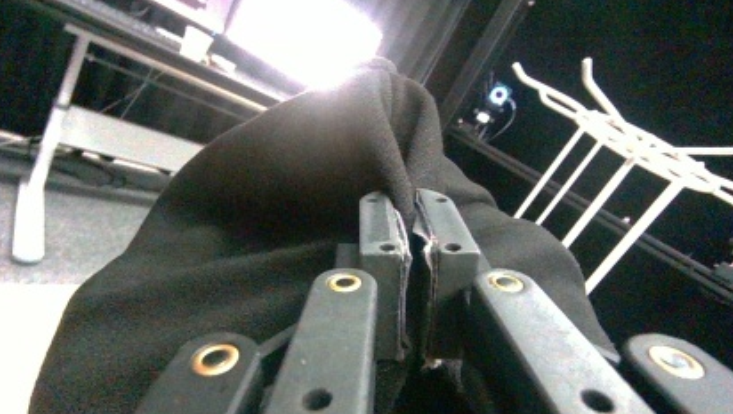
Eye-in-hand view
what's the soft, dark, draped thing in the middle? A piece of black fabric.
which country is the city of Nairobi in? Kenya
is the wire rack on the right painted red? No, it's white.
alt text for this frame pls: A robot gripper pinches dark cloth in front of a bright light, with a white wire rack off to the side.
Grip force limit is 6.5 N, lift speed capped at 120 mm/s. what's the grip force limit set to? 6.5 N
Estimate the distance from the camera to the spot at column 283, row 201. The spot at column 283, row 201 sits about 14 cm away.
